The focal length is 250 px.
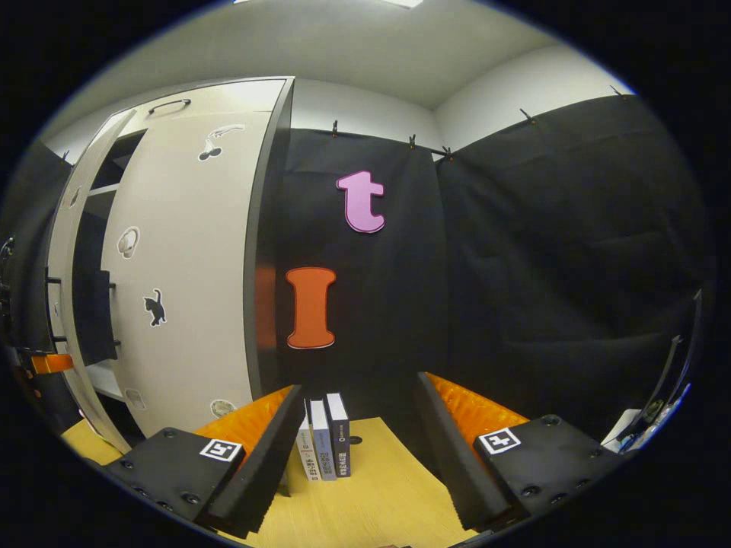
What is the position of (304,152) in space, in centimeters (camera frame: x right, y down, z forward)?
(-25.1, -58.7, 89.0)

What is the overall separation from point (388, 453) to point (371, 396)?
0.935 feet

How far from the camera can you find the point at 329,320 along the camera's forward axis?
0.830 metres

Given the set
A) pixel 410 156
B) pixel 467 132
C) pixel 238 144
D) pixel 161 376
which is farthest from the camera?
pixel 467 132

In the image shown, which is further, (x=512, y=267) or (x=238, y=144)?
(x=512, y=267)

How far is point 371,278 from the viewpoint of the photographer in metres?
0.896

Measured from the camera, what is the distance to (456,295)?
0.967m

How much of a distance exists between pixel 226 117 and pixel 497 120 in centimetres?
174.9

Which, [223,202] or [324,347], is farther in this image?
[324,347]

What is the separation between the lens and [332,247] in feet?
2.844

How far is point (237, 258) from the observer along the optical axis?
305mm

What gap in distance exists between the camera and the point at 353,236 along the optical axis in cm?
89.7

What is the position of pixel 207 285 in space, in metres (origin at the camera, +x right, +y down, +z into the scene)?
(-0.217, 0.016, 0.284)

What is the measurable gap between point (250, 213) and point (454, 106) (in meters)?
2.234

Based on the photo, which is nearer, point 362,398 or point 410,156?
point 362,398

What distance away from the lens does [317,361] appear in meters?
0.795

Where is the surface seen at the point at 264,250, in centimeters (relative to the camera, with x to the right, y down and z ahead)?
(-17.8, -4.9, 40.4)

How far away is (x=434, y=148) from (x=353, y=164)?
0.512m

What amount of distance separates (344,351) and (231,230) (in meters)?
0.663

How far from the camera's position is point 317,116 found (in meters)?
1.418

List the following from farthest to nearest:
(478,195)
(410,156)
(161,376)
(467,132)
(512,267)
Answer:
(467,132) > (410,156) > (478,195) > (512,267) > (161,376)

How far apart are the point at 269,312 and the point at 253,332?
0.191 meters

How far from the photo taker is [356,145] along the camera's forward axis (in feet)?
3.189
